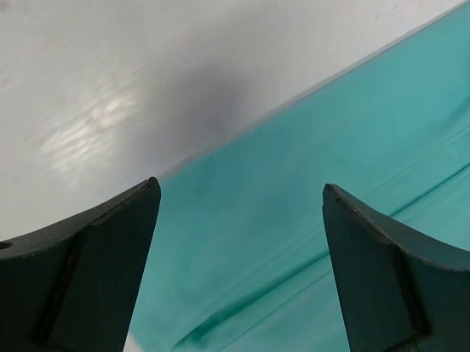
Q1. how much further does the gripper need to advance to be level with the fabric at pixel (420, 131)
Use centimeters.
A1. It's 12.4 centimeters.

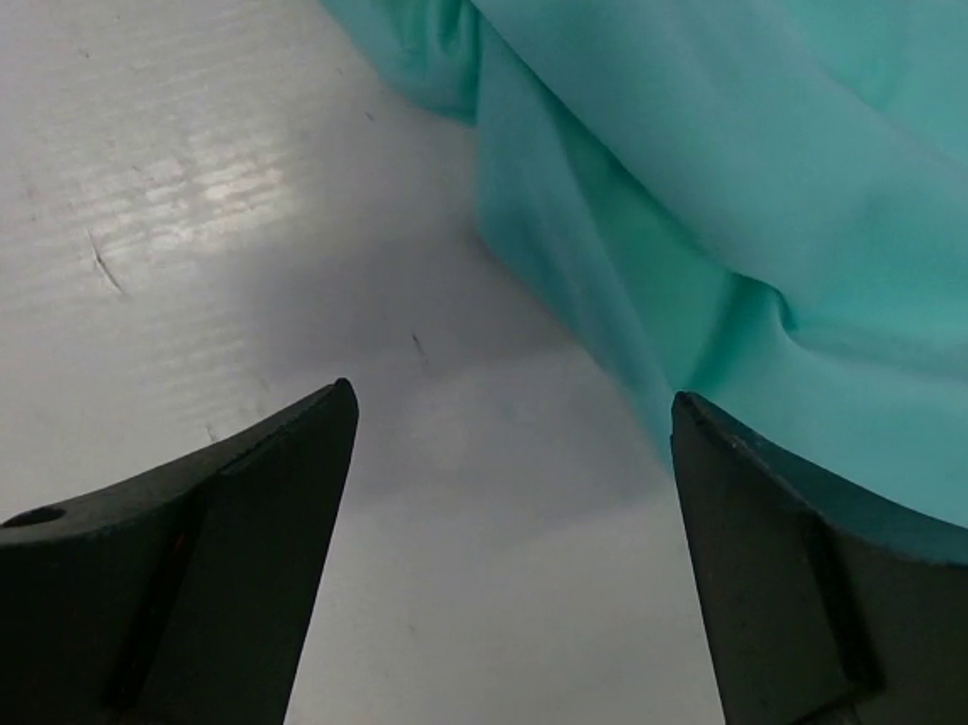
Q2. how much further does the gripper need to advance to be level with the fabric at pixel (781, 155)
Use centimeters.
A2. It's 6.7 centimeters.

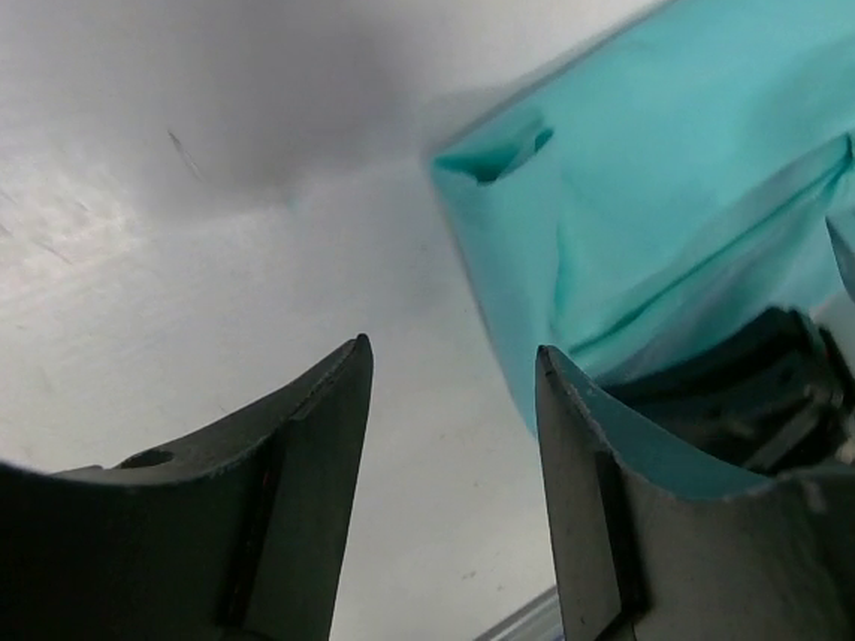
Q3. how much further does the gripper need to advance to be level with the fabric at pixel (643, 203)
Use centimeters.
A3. It's 10.8 centimeters.

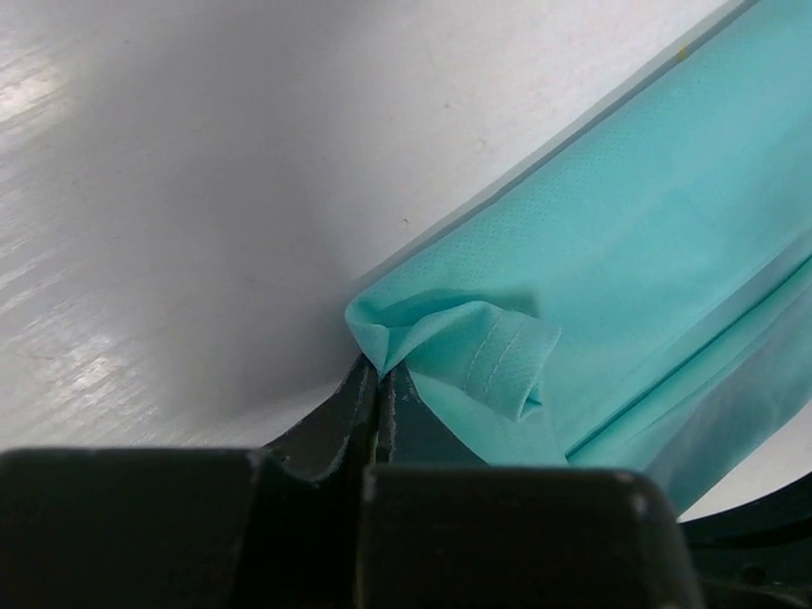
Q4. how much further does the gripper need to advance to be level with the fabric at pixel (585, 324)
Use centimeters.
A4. It's 2.9 centimeters.

